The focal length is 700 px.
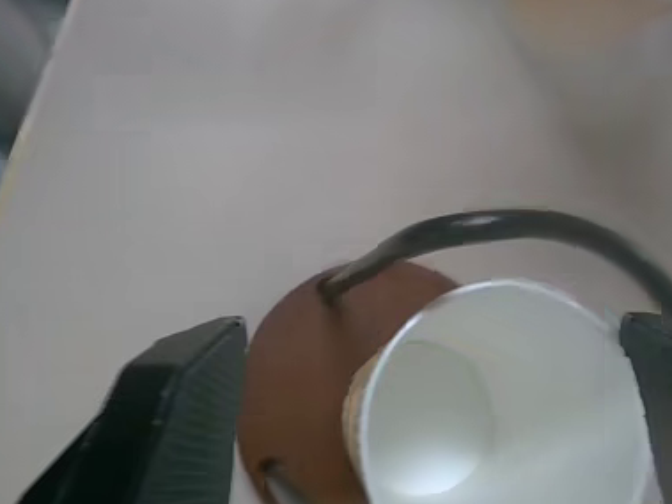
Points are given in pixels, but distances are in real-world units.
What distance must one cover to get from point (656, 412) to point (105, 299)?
0.19m

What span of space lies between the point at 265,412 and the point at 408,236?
10.6 cm

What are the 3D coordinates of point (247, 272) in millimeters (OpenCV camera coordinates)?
(-31, 7, 247)

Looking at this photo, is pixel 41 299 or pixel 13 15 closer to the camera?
pixel 41 299

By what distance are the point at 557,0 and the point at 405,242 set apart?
0.478 feet

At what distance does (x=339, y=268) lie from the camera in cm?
24.9

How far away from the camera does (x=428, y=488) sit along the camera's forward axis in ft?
0.79

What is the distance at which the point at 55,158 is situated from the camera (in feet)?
0.81

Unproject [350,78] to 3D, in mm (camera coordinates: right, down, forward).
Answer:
(6, -66, 270)

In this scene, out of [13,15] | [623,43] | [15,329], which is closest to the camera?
[15,329]

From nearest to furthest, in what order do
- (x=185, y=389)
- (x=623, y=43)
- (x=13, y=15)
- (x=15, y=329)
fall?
(x=185, y=389) < (x=15, y=329) < (x=623, y=43) < (x=13, y=15)

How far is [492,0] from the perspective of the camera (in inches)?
11.32

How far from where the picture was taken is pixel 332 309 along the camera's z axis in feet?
0.81

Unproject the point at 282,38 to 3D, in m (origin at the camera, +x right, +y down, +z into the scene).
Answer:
(-0.020, -0.081, 0.268)

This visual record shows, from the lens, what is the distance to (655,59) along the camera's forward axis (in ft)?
0.98

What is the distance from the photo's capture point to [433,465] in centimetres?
24.4

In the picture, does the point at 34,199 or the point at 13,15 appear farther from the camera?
the point at 13,15

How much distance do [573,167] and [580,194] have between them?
0.45 inches

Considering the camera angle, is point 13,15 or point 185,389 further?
point 13,15

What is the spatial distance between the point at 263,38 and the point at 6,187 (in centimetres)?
10.6

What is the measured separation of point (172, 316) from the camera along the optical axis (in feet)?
0.79

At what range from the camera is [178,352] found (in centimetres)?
8.5

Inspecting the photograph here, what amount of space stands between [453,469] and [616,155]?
0.478 ft
